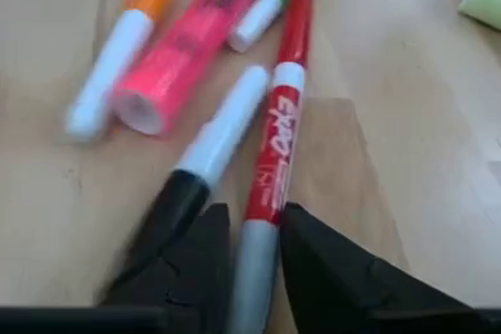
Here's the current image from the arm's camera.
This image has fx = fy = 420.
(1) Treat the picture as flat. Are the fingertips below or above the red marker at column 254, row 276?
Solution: above
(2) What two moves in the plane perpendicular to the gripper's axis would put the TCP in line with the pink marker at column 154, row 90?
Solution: 2.8 centimeters left; 3.3 centimeters up
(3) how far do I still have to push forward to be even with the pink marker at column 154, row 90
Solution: 1.6 centimeters
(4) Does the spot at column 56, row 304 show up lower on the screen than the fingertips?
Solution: yes
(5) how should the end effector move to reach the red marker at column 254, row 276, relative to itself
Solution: 0.1 centimeters left; 0.6 centimeters down; 1.4 centimeters back
